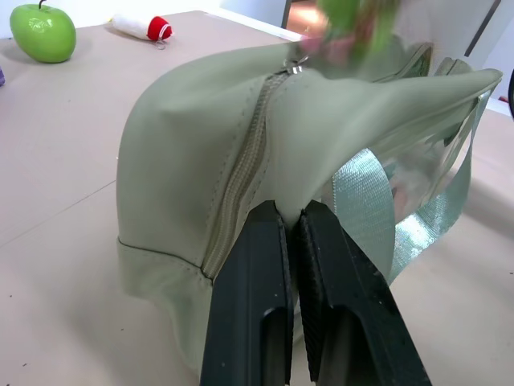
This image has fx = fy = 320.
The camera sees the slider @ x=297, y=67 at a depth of 11.8 centimetres.
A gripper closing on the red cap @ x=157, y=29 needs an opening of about 3.7 centimetres.
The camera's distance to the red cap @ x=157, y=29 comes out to 53.7 centimetres.
